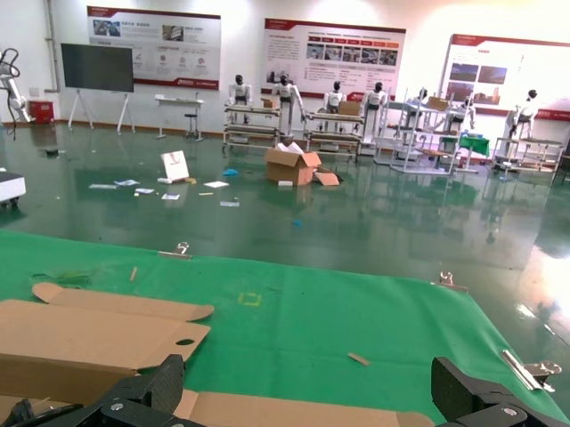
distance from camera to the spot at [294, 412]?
about 41 cm
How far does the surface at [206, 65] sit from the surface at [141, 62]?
about 109 cm
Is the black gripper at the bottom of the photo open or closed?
It is open
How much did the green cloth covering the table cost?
The photo doesn't show what the green cloth cost, so I can't tell.
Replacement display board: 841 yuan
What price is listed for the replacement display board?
841 yuan
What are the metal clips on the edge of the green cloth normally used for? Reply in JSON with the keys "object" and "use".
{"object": "metal clip", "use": "holding sheets of material firmly in place"}
